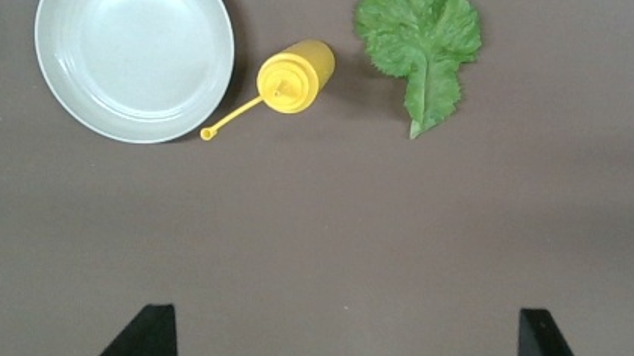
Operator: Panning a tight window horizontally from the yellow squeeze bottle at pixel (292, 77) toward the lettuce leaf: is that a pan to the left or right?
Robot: right
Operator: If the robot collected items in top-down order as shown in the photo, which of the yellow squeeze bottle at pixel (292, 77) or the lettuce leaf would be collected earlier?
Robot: the lettuce leaf
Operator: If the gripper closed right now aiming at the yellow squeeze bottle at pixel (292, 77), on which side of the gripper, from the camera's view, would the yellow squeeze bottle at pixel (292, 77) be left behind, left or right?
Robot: left
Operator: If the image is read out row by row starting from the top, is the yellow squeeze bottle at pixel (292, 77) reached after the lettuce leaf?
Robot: yes
